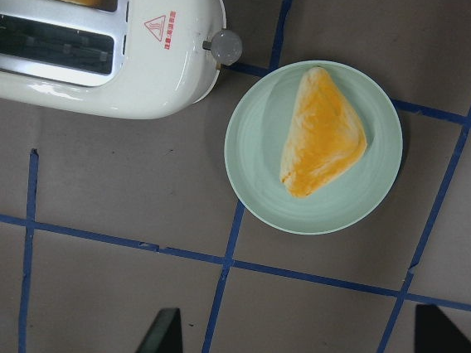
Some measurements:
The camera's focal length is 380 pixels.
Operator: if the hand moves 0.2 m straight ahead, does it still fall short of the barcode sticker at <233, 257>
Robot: I'd need a view that shows the barcode sticker, and this one doesn't.
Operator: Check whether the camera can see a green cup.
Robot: no
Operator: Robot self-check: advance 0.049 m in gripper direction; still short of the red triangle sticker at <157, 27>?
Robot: yes
